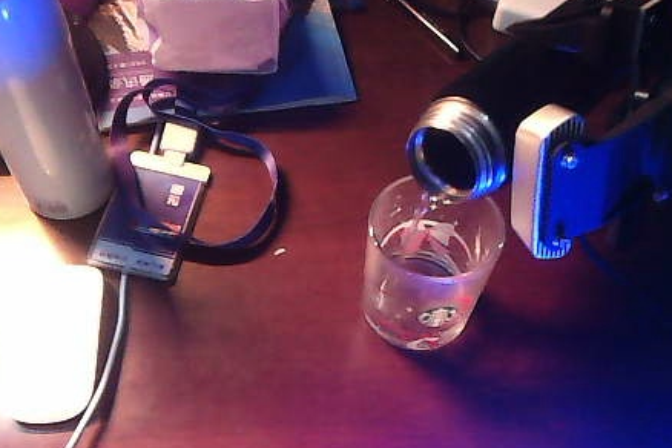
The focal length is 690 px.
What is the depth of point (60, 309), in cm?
46.0
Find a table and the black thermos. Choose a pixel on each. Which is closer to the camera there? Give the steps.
Table: pixel (289, 402), depth ≈ 44.2 cm
Black thermos: pixel (480, 118), depth ≈ 34.3 cm
Compare the depths: 34.3 < 44.2
Closer to the camera: black thermos
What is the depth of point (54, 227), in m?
0.50
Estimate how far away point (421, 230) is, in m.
0.44
